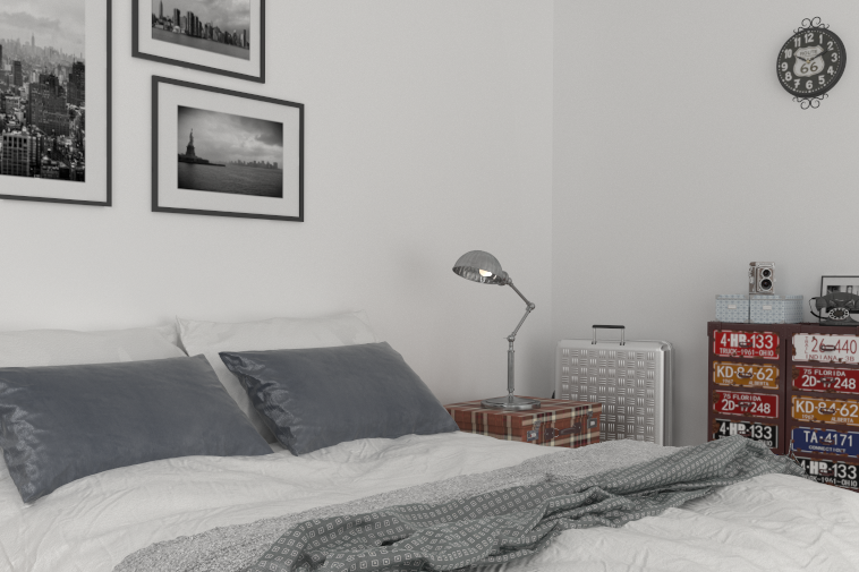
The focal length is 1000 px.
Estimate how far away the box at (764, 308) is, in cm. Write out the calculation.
Opposite edges: (715, 308), (802, 308)
Actual size ≈ 40.8 cm
Size in the image = 802 - 715 = 87 px
Depth = focal length · actual size / size in the image = 1000 · 40.8 / 87 = 469.0 cm
